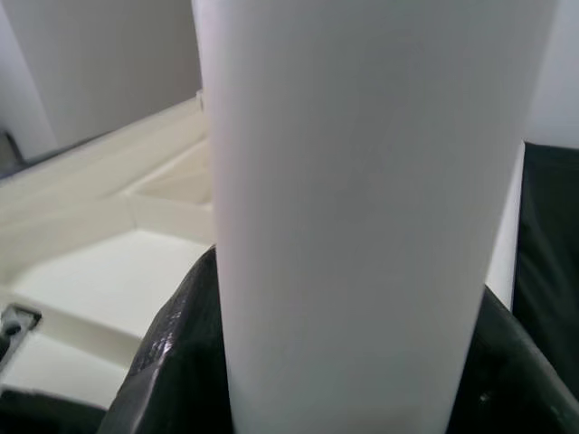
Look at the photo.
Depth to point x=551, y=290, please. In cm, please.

22.6

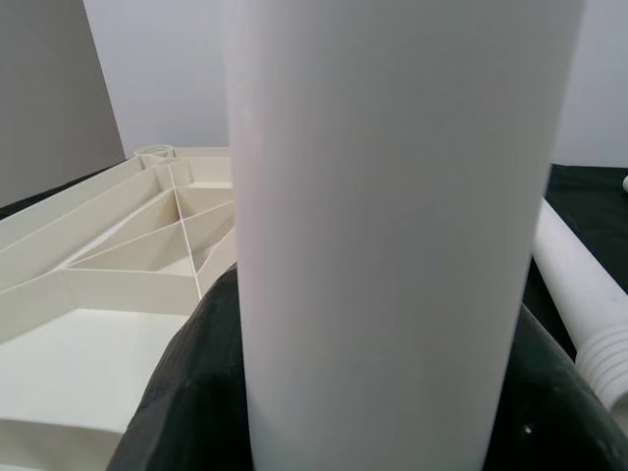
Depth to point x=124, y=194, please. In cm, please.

45.7

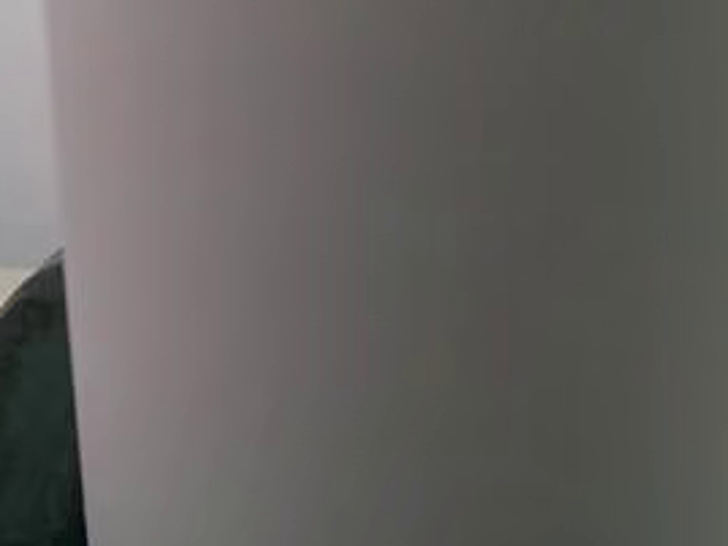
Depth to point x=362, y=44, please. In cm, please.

4.8

